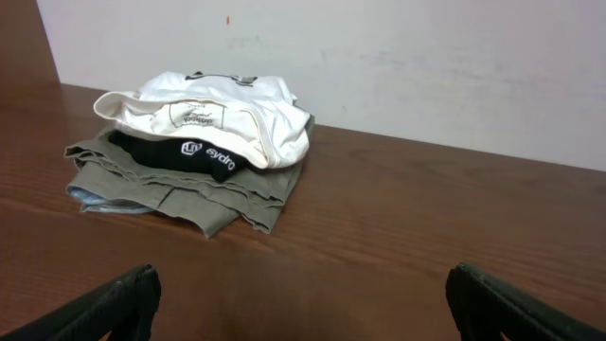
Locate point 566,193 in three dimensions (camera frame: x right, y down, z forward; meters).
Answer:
(0.442, 0.038, 0.514)

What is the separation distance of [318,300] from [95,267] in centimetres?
20.2

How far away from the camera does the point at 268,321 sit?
0.25 meters

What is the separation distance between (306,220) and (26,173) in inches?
13.49

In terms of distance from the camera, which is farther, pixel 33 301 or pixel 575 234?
pixel 575 234

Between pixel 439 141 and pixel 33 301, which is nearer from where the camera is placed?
pixel 33 301

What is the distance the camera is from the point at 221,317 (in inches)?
9.80

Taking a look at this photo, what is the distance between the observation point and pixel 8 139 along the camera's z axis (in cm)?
42.3

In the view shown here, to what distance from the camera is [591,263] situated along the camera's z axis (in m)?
0.37

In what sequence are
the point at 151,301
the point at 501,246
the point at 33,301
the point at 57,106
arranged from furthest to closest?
the point at 57,106 > the point at 501,246 > the point at 33,301 > the point at 151,301

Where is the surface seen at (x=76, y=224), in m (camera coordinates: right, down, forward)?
(-0.234, 0.055, 0.310)

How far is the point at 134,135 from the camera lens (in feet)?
1.11

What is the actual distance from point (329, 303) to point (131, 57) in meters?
0.58

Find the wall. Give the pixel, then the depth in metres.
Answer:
(427, 65), 0.540 metres

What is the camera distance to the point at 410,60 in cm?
53.8

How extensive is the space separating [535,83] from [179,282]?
2.080ft

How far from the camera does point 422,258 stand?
0.34 metres

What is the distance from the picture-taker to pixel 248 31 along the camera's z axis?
1.779 ft
